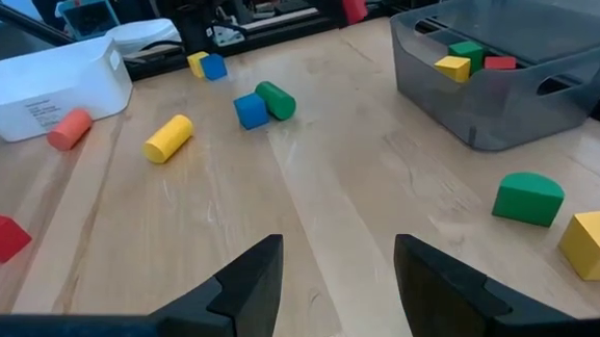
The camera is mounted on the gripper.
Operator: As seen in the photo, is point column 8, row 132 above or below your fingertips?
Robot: In the photo, point column 8, row 132 is above the fingertips.
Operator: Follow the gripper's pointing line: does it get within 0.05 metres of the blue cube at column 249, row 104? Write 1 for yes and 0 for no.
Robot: 0
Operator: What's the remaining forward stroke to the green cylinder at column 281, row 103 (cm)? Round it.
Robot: 32 centimetres.
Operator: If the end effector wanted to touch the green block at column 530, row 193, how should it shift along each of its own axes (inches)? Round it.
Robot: 6 inches to the right; 1 inch down; 5 inches forward.
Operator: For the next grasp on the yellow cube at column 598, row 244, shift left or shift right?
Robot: Right.
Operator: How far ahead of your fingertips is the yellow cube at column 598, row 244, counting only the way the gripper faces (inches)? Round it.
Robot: 3 inches.
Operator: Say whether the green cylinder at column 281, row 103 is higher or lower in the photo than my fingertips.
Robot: The green cylinder at column 281, row 103 is higher in the photo.
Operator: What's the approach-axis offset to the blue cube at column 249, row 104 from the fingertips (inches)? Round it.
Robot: 12 inches.
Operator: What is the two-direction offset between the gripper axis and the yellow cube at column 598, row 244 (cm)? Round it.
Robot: 16 centimetres to the right; 4 centimetres down.
